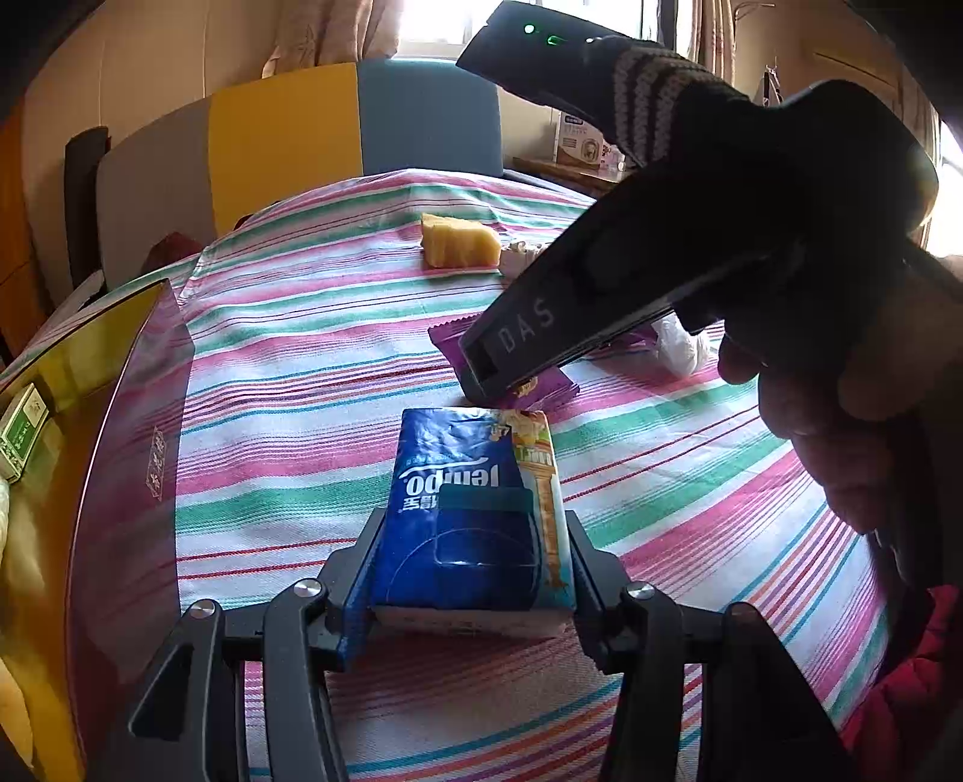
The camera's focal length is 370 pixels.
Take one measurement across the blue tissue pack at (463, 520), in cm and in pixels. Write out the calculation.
Actual size ≈ 4.9 cm
Edge pixels: (386, 516), (565, 526)
Apparent size = √((565 − 386)² + (526 − 516)²) = 179 px
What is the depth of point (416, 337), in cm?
21.2
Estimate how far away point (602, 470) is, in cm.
14.6
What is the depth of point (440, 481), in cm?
10.6
